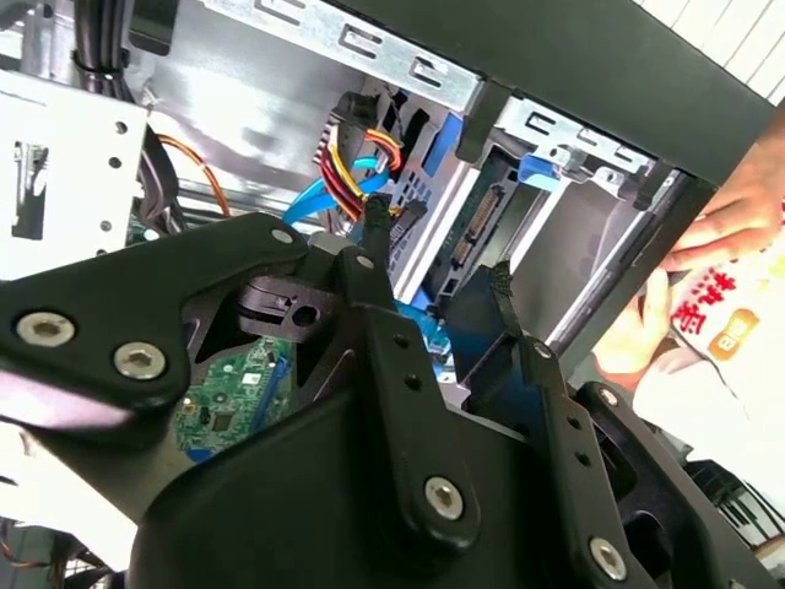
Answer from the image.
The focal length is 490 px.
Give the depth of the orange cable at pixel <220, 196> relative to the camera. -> About 0.282 m.
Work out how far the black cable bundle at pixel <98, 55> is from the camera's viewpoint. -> It's 0.135 m away.
